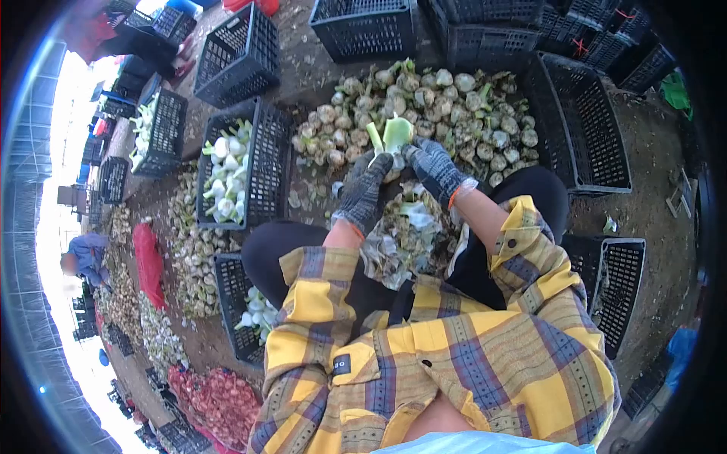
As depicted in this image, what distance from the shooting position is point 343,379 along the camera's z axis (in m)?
0.22

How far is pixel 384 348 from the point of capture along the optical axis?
0.26 m

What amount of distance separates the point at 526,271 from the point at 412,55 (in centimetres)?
74.6

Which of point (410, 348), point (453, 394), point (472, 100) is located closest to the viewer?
point (453, 394)

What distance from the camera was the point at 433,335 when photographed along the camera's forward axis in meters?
0.27

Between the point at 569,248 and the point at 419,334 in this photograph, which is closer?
the point at 419,334

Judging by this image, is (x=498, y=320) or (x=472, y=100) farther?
(x=472, y=100)

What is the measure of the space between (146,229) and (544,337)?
197.2 cm

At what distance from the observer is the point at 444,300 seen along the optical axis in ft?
1.21

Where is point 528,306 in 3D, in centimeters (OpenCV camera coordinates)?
(21.2, 10.2, 22.1)

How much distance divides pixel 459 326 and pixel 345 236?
0.671 feet

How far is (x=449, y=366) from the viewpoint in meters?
0.21

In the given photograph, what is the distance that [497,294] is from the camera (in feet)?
1.12

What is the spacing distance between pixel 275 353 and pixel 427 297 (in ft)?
0.86

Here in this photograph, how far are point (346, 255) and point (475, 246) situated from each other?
0.749 feet

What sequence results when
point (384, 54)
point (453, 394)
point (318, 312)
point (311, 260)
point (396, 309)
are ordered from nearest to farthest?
1. point (453, 394)
2. point (318, 312)
3. point (311, 260)
4. point (396, 309)
5. point (384, 54)

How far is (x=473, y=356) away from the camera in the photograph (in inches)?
8.23

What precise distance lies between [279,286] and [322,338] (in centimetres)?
10.8

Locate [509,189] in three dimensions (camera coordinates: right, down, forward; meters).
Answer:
(0.245, -0.057, 0.318)

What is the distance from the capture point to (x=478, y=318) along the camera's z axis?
25.5cm

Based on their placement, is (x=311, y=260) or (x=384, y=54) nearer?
(x=311, y=260)

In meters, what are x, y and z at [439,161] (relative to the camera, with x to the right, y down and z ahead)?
(0.110, -0.086, 0.295)

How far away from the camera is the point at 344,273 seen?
1.094ft
